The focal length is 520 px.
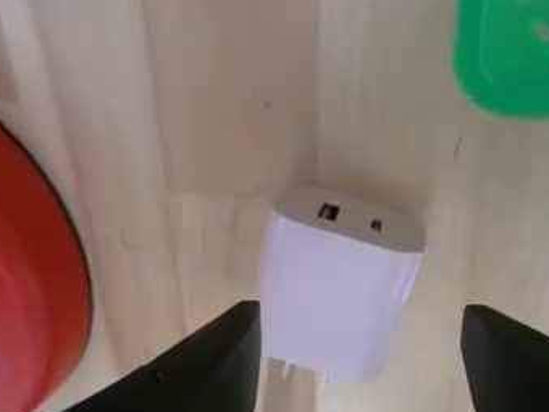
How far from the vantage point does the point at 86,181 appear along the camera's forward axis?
16.5 centimetres

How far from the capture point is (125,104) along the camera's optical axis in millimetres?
152

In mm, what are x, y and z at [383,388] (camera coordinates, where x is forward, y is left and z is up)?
(161, -35, -58)

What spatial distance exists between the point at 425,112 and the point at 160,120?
0.238ft

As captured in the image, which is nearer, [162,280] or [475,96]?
[475,96]

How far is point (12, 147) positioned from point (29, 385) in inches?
2.91

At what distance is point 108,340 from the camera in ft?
0.60

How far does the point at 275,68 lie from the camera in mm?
137

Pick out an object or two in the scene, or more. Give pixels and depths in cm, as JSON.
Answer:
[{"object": "white charger", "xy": [338, 280], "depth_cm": 12.0}]

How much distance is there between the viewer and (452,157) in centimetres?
13.3

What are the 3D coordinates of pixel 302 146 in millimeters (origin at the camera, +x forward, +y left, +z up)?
(142, -8, 16)

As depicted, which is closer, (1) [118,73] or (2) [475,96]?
(2) [475,96]

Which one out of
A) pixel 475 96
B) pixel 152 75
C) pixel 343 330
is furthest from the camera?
pixel 152 75

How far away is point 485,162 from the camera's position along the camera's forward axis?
0.429ft

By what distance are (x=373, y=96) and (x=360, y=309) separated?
54 mm

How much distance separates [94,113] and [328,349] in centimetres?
9.4

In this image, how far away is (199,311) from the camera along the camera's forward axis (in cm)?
17.0

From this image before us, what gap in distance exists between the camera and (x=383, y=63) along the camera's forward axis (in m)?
0.13
